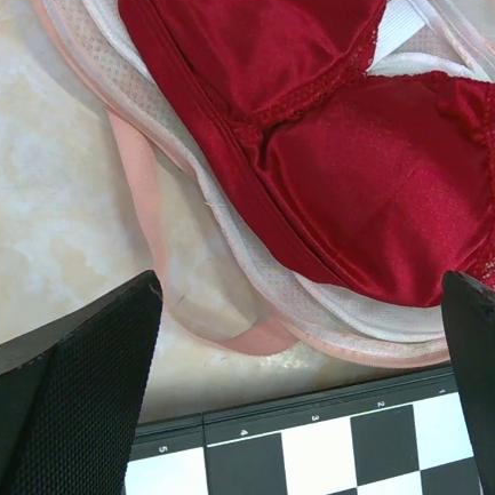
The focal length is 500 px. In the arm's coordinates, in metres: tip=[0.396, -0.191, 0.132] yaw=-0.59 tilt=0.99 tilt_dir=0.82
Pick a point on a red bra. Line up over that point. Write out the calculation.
Red bra: at (359, 158)
Where the gripper would land: (259, 279)
Gap right in the image ≈ 0.044 m
Gap up in the image ≈ 0.057 m
Image right, in the arm's axes = (cos(yaw), sin(yaw)) = (cos(-0.59), sin(-0.59)) = (0.831, -0.556)
Image up, in the arm's axes = (-sin(yaw), cos(yaw)) = (0.556, 0.831)
Move = gap right × image right + gap up × image up = 0.044 × (0.831, -0.556) + 0.057 × (0.556, 0.831) = (0.068, 0.023) m
Goal = tip + move = (0.396, -0.191) + (0.068, 0.023) = (0.464, -0.168) m
Length of the move = √(0.068² + 0.023²) = 0.072 m
Lined up before the move (within 0.02 m)? 0.072 ≥ 0.02, so no
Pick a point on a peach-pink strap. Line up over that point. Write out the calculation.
Peach-pink strap: at (264, 340)
Where the gripper would land: (259, 279)
Gap right in the image ≈ 0.005 m
Gap up in the image ≈ -0.030 m
Image right, in the arm's axes = (cos(yaw), sin(yaw)) = (cos(-0.59), sin(-0.59)) = (0.831, -0.556)
Image up, in the arm's axes = (-sin(yaw), cos(yaw)) = (0.556, 0.831)
Move = gap right × image right + gap up × image up = 0.005 × (0.831, -0.556) + (-0.030) × (0.556, 0.831) = (-0.013, -0.028) m
Goal = tip + move = (0.396, -0.191) + (-0.013, -0.028) = (0.383, -0.219) m
Length of the move = √((-0.013)² + (-0.028)²) = 0.031 m
Lined up before the move (within 0.02 m)? 0.031 ≥ 0.02, so no
